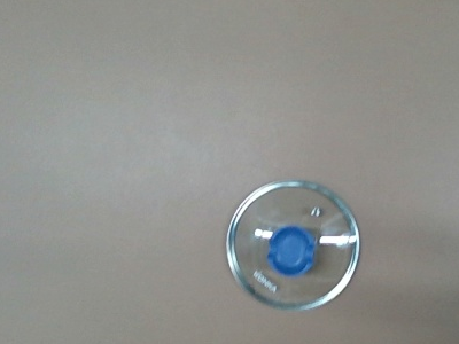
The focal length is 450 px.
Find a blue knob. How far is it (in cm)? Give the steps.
Location: (290, 257)
Edge pixels: (291, 226), (291, 275)
Apparent size = 275 - 226 = 49 px
Actual size ≈ 5.9 cm
Distance from the camera = focal length · actual size / apparent size = 450 · 5.9 / 49 = 54.2 cm
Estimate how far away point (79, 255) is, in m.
0.598
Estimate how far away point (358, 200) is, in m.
0.581
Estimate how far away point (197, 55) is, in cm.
57.8
